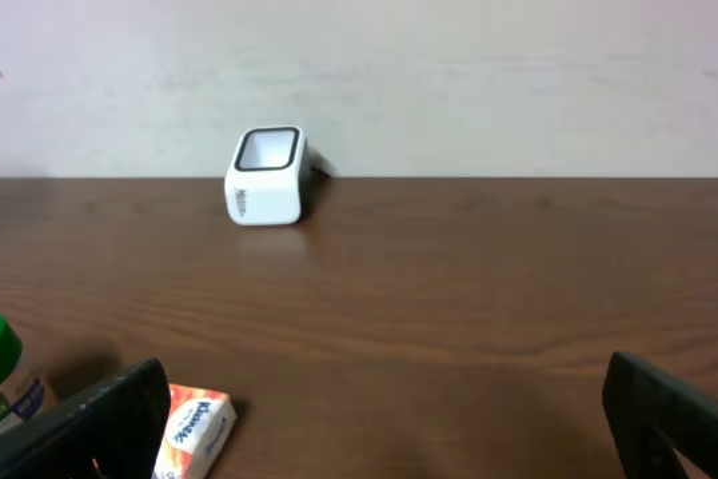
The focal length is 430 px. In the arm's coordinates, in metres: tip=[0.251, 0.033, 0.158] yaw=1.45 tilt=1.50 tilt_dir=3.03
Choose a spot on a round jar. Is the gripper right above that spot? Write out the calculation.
Round jar: pixel (6, 394)
Going straight down, the gripper lands: below the picture
Offset right in the picture ≈ -0.225 m
Offset up in the picture ≈ 0.105 m
Picture right, in the arm's axes = (cos(yaw), sin(yaw)) = (cos(1.45), sin(1.45)) = (0.121, 0.993)
Picture up, in the arm's axes = (-sin(yaw), cos(yaw)) = (-0.993, 0.121)
Move = offset right · picture right + offset up · picture up = -0.225 · (0.121, 0.993) + 0.105 · (-0.993, 0.121) = (-0.131, -0.211) m
Target = tip + move = (0.251, 0.033) + (-0.131, -0.211) = (0.120, -0.178) m
Distance to move = √((-0.131)² + (-0.211)²) = 0.248 m
Lined up (within 0.02 m)? 0.248 ≥ 0.02, so no
